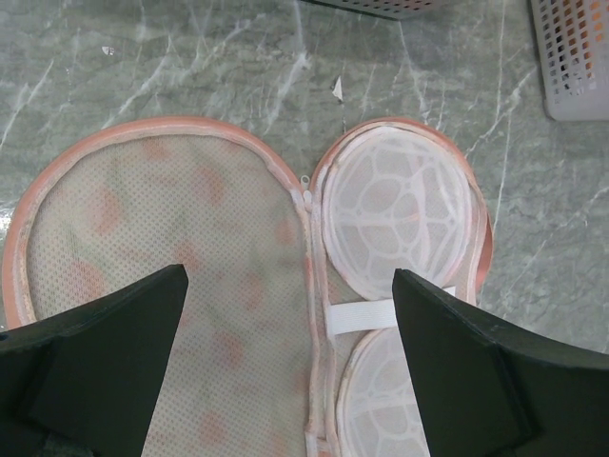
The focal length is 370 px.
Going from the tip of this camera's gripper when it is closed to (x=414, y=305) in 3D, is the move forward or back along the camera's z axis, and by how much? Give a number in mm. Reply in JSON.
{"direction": "back", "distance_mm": 27}

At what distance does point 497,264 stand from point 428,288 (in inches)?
12.35

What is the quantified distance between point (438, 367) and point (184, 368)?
0.201 m

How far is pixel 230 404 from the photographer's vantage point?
26.0 centimetres

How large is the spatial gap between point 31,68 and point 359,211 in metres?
0.246

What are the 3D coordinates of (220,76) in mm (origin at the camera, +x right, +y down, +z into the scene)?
(-62, -116, 278)

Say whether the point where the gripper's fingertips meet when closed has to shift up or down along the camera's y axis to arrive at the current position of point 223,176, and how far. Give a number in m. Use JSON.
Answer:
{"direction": "up", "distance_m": 0.058}

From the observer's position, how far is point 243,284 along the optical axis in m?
0.275

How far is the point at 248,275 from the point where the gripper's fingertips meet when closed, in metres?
0.134

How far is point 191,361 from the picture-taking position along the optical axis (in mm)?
255

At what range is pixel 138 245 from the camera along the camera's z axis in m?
0.248

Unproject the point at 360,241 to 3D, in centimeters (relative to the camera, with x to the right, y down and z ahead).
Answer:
(4.7, 0.9, 30.9)

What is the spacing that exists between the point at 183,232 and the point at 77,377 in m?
0.187

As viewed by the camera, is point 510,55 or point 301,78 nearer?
point 301,78

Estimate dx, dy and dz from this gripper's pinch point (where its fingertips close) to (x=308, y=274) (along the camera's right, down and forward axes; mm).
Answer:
(10, 15, 133)

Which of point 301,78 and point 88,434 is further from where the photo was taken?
point 301,78

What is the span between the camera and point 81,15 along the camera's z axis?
243 mm

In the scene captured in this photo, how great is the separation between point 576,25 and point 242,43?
34.3cm

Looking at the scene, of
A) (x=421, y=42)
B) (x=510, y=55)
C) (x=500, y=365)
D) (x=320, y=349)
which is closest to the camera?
(x=500, y=365)

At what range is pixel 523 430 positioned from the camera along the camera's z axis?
64mm

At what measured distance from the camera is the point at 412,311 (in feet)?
0.409

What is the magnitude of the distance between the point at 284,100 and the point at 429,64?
165 millimetres

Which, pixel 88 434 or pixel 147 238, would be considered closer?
pixel 88 434

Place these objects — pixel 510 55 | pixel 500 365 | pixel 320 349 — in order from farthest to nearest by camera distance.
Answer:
pixel 510 55 → pixel 320 349 → pixel 500 365

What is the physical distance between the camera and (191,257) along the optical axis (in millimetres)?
262

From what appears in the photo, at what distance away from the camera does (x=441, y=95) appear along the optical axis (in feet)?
1.209

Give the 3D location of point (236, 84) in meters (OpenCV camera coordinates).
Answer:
(-0.051, -0.112, 0.283)
